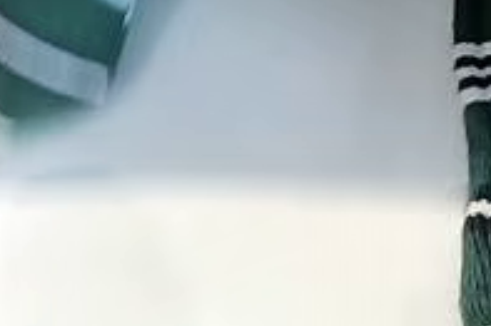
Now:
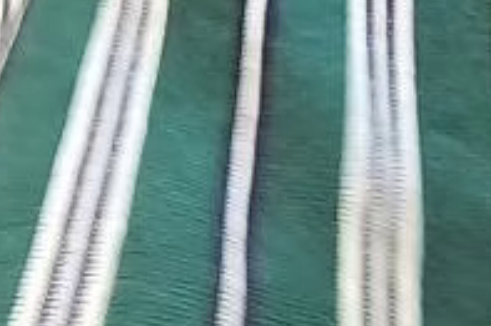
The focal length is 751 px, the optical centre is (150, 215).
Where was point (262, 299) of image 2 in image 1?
moved
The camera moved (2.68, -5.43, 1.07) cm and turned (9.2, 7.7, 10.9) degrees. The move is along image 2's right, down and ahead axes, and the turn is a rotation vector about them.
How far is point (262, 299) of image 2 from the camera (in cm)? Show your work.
Same point in image 1: it moved, so can't triangulate
Estimated depth ≈ 10.1 cm
